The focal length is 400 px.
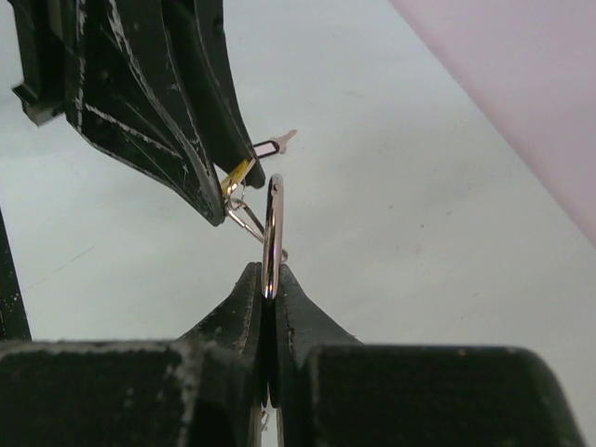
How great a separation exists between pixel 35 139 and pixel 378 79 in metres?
0.500

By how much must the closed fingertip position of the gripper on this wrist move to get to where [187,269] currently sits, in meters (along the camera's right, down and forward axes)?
(-0.106, 0.031, 0.266)

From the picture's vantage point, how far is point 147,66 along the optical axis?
140mm

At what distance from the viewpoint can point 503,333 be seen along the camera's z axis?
1.596 ft

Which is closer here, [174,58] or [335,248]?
[174,58]

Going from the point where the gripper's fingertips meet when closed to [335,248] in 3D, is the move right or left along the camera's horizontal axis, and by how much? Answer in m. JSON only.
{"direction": "right", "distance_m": 0.055}

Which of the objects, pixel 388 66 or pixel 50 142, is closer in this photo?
pixel 50 142

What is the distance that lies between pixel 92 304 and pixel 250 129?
29.0cm

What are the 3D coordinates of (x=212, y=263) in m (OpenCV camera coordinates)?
(-0.092, 0.043, 0.426)

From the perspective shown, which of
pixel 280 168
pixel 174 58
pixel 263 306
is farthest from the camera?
pixel 280 168

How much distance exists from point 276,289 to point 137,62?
0.094 m

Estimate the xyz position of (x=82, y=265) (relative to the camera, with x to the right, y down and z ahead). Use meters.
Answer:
(-0.216, 0.043, 0.386)

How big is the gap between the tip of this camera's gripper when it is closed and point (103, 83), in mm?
106

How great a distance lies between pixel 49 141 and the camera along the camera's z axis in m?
0.440

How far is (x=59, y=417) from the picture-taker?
0.030 metres

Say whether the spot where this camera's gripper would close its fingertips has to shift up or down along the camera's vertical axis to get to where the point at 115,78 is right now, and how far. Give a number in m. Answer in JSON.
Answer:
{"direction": "up", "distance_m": 0.079}

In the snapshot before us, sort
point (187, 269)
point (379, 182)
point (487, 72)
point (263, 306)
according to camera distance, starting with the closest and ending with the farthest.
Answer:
point (263, 306)
point (187, 269)
point (379, 182)
point (487, 72)

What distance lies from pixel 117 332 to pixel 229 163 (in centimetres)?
25.8

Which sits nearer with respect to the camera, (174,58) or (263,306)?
(263,306)

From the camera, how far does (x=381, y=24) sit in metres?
0.734

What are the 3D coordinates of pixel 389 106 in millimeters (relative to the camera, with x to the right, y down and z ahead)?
(140, -181, 630)

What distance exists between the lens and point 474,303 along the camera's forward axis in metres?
0.497

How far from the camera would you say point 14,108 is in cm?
44.8

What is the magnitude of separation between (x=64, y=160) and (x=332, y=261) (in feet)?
1.072

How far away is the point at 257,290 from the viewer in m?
0.111

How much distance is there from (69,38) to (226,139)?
0.073 m

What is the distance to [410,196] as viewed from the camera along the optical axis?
0.552 m
